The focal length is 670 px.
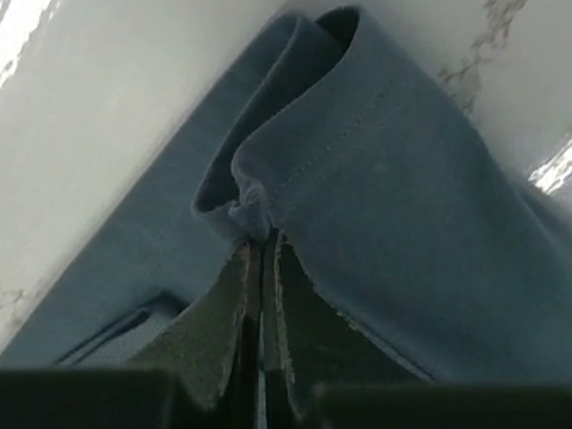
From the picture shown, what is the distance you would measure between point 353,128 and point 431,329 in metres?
0.09

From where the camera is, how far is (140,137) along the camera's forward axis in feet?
0.65

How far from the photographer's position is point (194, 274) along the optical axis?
22.6cm

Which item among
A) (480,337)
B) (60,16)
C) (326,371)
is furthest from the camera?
(480,337)

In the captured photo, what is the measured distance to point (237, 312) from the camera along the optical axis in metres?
0.10

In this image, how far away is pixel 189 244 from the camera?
0.22 metres

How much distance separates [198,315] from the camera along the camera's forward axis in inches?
3.92

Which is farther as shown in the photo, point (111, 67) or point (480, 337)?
point (480, 337)

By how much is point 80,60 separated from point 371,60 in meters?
0.08

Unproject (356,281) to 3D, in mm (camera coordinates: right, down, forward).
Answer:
(23, 21, 217)

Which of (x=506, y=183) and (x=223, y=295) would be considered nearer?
(x=223, y=295)

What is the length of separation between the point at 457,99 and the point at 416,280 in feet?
0.20

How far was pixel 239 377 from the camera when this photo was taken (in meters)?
0.08

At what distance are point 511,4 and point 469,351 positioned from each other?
12.2 cm

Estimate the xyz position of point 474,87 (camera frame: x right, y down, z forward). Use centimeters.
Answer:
(5.6, -3.8, 19.9)

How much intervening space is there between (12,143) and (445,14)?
13.2 cm

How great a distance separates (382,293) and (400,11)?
91 millimetres

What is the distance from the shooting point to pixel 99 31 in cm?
18.1

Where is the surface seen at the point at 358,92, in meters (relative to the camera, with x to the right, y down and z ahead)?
(0.020, -0.034, 0.183)

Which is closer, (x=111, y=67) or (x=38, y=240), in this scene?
(x=111, y=67)

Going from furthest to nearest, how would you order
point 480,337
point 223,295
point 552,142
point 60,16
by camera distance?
point 480,337, point 552,142, point 60,16, point 223,295

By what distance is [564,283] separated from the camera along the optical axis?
236 mm

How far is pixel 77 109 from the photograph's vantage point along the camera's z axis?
7.59 inches
